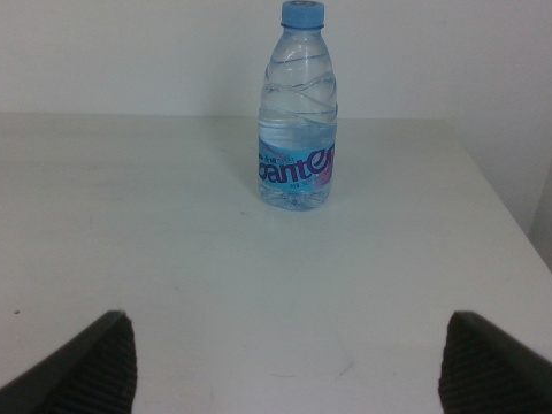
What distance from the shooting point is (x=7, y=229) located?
0.427m

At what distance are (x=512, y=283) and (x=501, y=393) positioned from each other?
0.316 m

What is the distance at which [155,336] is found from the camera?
32.8 cm

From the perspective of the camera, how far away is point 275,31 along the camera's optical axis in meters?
0.592

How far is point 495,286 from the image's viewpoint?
14.77 inches

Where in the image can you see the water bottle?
(298, 115)

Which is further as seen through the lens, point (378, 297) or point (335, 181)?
point (335, 181)

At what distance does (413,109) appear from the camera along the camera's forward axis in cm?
64.1

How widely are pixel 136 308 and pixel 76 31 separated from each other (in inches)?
15.21

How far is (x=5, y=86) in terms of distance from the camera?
0.628m

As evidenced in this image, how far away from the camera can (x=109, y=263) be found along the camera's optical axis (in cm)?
39.1

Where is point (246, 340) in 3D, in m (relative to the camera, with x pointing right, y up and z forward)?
(-0.018, -0.084, 0.325)

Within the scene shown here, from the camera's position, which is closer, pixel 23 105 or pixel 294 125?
pixel 294 125

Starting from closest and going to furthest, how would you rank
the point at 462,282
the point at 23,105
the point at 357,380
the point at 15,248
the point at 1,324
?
the point at 357,380
the point at 1,324
the point at 462,282
the point at 15,248
the point at 23,105

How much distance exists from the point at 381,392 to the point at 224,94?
1.422ft

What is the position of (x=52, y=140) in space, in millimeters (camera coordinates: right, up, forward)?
(-249, 74, 577)

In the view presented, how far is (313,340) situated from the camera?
0.326 m

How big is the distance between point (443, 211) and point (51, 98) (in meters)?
0.476
